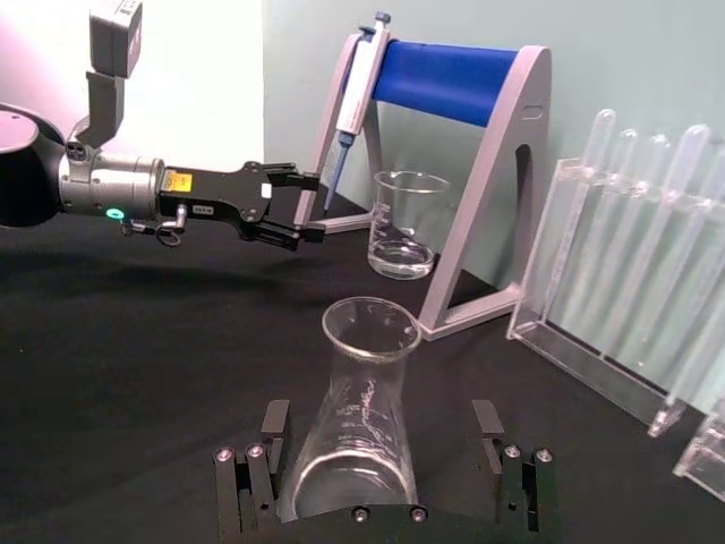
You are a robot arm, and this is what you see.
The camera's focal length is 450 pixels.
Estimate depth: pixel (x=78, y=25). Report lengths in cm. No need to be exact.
Pixel (x=78, y=25) sits about 84 centimeters away.
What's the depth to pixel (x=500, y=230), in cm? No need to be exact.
Depth: 55 centimeters.
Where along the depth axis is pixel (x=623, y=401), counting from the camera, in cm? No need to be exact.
The depth is 39 centimeters.
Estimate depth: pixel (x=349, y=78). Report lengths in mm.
Its depth is about 525 millimeters.
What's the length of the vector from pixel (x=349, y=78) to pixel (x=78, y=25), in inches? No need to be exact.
Roughly 26 inches in a straight line.
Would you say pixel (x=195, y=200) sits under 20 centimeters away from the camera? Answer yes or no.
no
